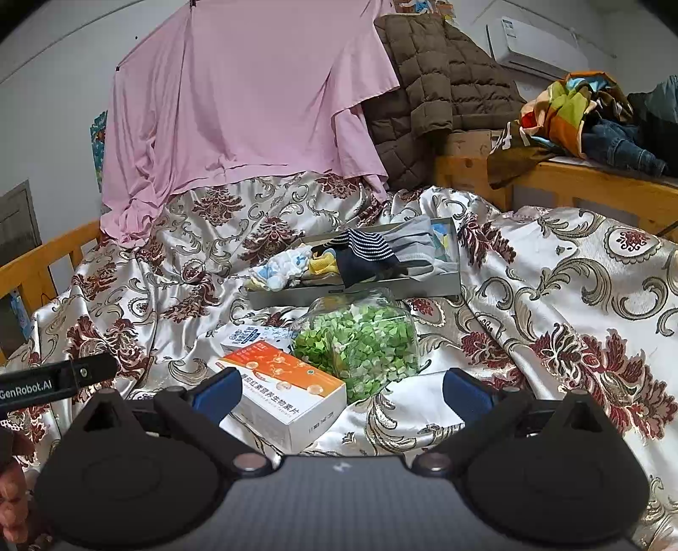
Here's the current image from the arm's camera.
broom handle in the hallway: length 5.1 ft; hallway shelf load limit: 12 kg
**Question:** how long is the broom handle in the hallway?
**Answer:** the broom handle is 5.1 ft long.

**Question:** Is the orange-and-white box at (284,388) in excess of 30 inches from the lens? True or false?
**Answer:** False.

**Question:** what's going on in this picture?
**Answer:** a black gripper with blue pads is facing a bed with a shiny floral cover, where a box, a clear bag of green pieces and a tray of folded fabric items are laid out.

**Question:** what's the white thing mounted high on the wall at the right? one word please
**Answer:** air-conditioner

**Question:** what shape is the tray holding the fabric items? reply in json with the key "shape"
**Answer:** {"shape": "rectangular"}

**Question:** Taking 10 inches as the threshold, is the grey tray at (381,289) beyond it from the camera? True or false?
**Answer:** True.

